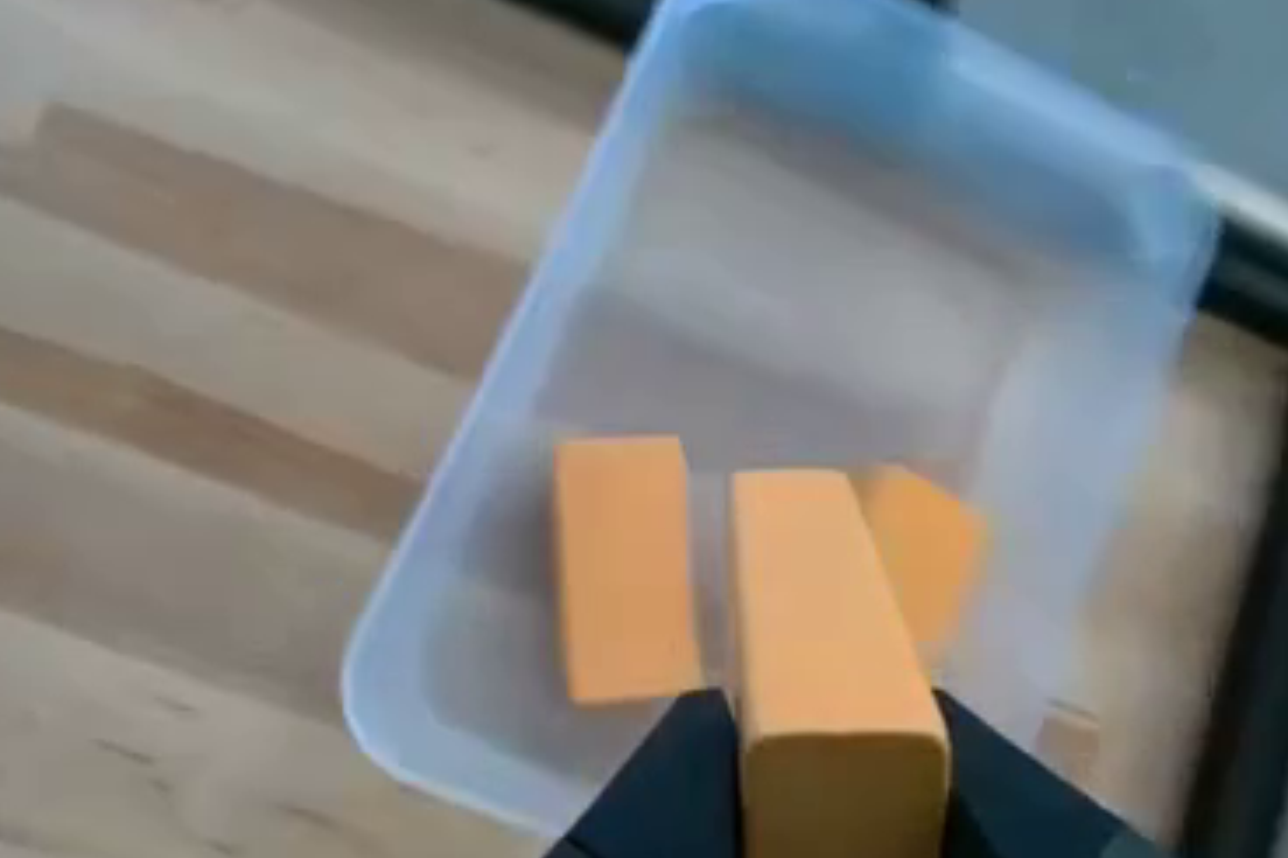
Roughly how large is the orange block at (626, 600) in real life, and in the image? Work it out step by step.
Physical size ~ 6.0 cm
Edge pixels: (613, 440), (635, 698)
Apparent size = sqrt((635 - 613)**2 + (698 - 440)**2) = 259 px
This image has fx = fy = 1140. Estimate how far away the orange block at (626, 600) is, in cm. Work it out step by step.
Distance = focal length * physical size / apparent size = 1140 * 6.0 / 259 = 26.4 cm
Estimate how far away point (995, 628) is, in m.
0.298
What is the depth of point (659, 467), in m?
0.268
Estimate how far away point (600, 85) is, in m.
0.294
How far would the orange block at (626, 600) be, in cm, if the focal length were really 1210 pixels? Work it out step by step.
Distance = focal length * physical size / apparent size = 1210 * 6.0 / 259 = 28.0 cm
